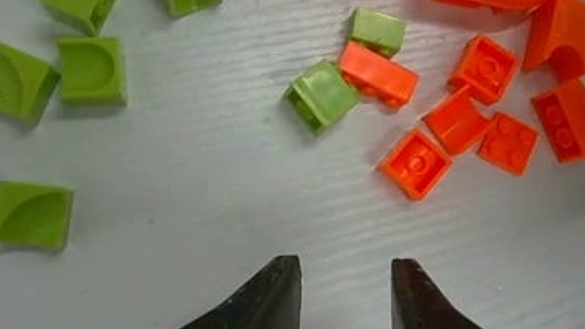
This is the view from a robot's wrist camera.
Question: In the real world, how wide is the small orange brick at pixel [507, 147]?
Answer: ~0.6 in.

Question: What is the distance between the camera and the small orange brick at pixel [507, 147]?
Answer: ~8.1 in.

